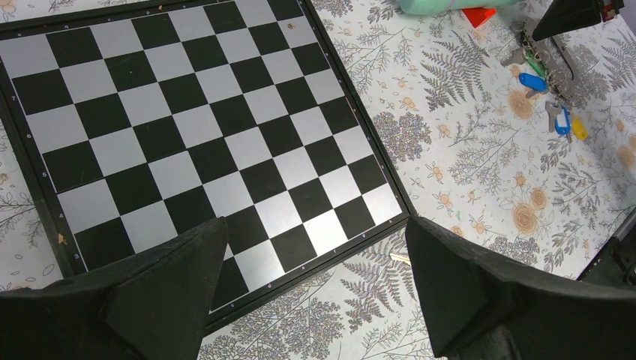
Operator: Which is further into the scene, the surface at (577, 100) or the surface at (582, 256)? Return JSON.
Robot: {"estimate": "surface at (577, 100)"}
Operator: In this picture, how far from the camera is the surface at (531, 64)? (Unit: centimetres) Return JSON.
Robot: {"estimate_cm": 50.3}
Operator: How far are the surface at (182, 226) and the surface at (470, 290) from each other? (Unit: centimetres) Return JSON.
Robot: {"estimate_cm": 25.4}
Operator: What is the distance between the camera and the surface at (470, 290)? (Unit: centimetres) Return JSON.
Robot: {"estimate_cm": 8.6}
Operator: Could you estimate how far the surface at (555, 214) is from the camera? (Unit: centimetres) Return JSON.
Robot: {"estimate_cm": 44.7}
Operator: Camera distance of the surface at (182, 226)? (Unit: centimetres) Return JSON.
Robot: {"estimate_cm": 28.2}
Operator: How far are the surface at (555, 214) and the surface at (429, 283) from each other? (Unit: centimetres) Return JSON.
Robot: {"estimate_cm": 43.8}
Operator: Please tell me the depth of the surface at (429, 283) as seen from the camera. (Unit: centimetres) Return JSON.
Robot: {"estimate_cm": 11.9}
